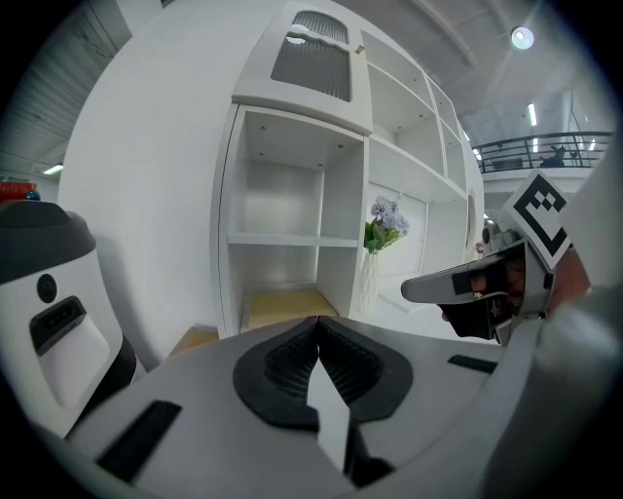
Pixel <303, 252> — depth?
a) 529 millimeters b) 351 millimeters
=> a) 529 millimeters
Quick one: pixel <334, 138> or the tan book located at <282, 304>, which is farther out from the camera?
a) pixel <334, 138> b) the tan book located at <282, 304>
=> b) the tan book located at <282, 304>
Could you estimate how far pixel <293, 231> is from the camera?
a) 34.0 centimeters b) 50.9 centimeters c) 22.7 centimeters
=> b) 50.9 centimeters
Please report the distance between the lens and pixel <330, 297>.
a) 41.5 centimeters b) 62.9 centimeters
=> a) 41.5 centimeters
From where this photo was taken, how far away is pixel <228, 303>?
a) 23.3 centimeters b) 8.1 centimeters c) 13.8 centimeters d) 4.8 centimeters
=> a) 23.3 centimeters
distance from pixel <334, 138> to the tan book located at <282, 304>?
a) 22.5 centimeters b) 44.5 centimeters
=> b) 44.5 centimeters
